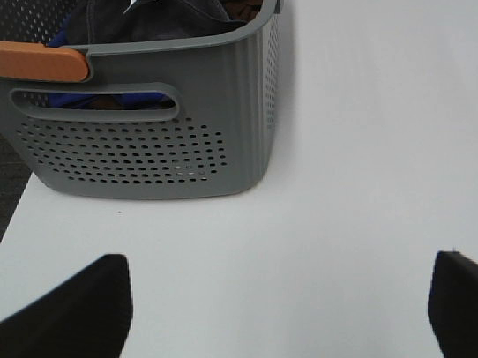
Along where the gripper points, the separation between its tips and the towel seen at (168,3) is 35.7 cm.
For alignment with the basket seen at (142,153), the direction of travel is left.
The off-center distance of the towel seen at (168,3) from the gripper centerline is 10.4 cm left.
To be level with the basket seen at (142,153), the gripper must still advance 24.9 cm.
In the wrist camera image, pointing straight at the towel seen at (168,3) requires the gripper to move up.
